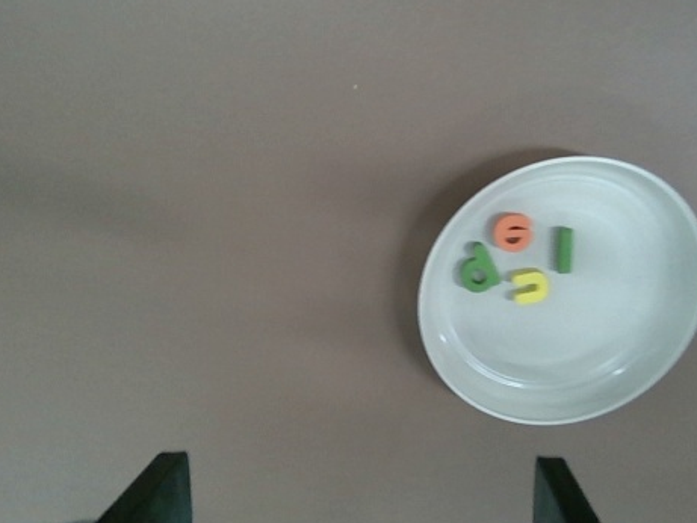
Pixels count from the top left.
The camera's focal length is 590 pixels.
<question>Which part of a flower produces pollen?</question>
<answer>The anther</answer>
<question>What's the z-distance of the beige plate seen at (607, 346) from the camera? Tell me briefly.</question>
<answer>Roughly 413 millimetres from the viewpoint.</answer>
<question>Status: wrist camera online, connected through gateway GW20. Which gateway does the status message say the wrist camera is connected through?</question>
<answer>GW20</answer>
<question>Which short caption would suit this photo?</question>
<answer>Colourful letter shapes rest on a pale round plate on a plain surface.</answer>
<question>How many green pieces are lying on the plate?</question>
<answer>Two green pieces</answer>
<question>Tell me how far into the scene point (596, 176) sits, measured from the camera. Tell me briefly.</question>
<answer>363 millimetres from the camera.</answer>
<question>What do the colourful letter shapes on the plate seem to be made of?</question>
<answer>They seem to be made of foam or plastic.</answer>
